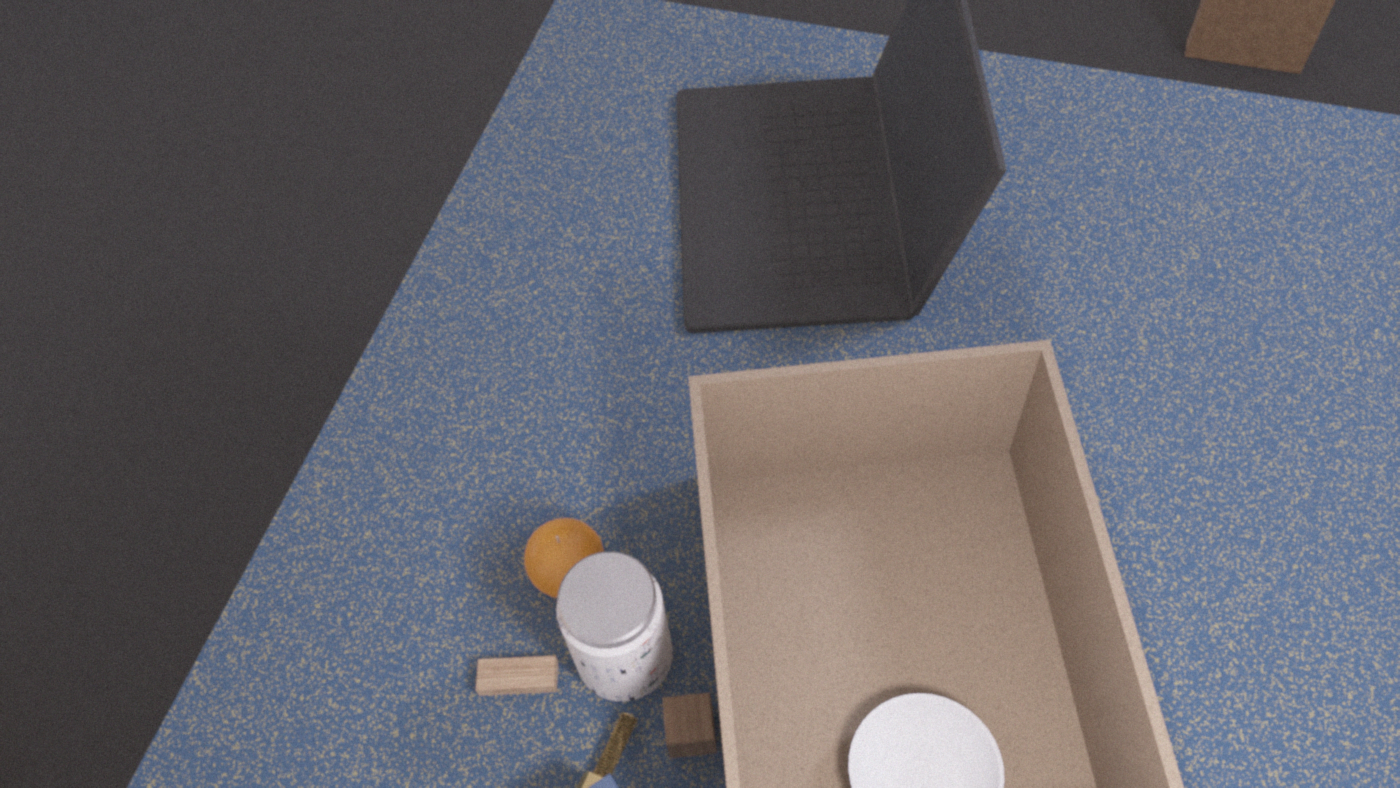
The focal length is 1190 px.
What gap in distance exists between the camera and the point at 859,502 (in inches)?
43.18

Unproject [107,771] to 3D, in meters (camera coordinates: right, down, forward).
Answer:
(-0.914, 0.582, 1.831)

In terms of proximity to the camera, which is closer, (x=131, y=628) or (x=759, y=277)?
(x=759, y=277)

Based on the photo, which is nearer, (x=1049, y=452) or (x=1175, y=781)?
(x=1175, y=781)

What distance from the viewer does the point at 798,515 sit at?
1093 mm

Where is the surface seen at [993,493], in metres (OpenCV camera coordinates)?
(0.270, 0.092, 1.094)

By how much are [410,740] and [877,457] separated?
483 millimetres

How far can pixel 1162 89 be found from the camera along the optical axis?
136.3 centimetres

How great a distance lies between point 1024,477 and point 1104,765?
0.261 meters

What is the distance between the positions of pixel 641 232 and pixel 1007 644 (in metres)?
0.579

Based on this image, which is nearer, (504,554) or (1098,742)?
(1098,742)

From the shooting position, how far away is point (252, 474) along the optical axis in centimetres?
210.6

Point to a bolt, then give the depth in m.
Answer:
(611,751), 0.970 m

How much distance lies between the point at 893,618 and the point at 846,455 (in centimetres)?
15.6

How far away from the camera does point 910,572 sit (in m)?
1.056

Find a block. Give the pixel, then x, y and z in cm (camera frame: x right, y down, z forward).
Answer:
(517, 675), at (-15.6, 24.0, 101.2)

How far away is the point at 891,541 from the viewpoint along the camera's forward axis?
107.4 cm

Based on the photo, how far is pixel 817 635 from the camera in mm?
1030

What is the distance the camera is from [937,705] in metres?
0.962
